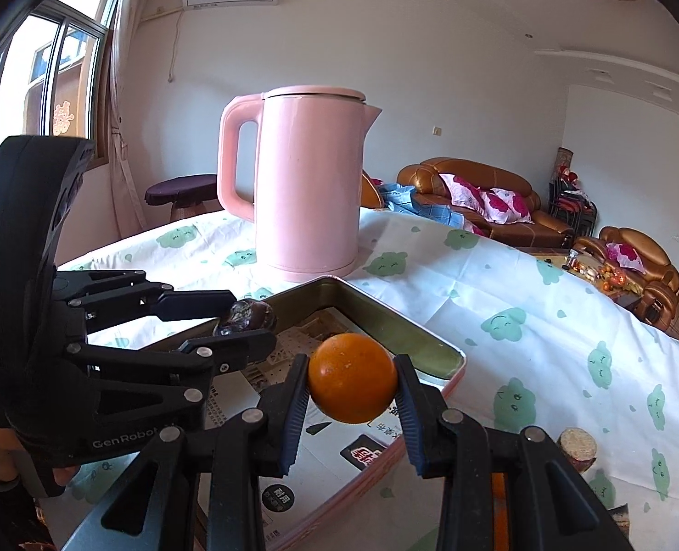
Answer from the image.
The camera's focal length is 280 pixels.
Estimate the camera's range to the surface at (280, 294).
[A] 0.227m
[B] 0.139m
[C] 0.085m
A
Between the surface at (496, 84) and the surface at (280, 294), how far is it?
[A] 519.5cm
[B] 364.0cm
B
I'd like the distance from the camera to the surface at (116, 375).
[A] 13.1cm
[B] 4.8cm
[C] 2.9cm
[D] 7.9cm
D
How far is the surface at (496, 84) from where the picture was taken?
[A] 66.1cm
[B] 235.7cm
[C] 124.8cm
B
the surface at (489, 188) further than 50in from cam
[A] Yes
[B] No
A
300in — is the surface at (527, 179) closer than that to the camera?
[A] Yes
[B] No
A
